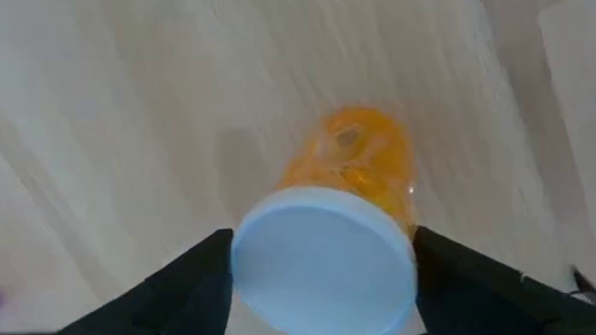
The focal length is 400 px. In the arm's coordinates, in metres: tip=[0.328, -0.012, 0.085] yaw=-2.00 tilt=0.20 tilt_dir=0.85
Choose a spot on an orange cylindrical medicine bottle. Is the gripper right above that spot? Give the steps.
Orange cylindrical medicine bottle: pixel (343, 225)
Spot straight below the gripper: (327, 250)
Offset right in the image ≈ 0.006 m
Offset up in the image ≈ 0.017 m
Image right, in the arm's axes = (cos(yaw), sin(yaw)) = (cos(-2.00), sin(-2.00)) = (-0.416, -0.909)
Image up, in the arm's axes = (-sin(yaw), cos(yaw)) = (0.909, -0.416)
Move = offset right · image right + offset up · image up = 0.006 · (-0.416, -0.909) + 0.017 · (0.909, -0.416) = (0.013, -0.013) m
Goal = tip + move = (0.328, -0.012) + (0.013, -0.013) = (0.341, -0.025) m
Distance to move = √(0.013² + (-0.013)²) = 0.018 m
Lined up (within 0.02 m)? 0.018 < 0.02, so yes
